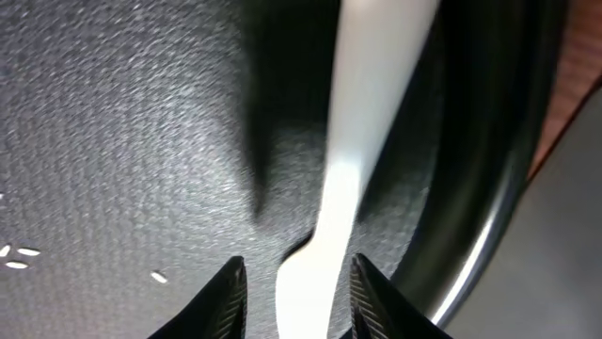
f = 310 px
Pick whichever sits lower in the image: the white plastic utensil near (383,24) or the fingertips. the fingertips
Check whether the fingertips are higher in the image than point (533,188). no
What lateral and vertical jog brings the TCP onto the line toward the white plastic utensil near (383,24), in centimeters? right 2.1, up 7.2
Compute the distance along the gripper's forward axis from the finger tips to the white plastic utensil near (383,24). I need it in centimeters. 1.0
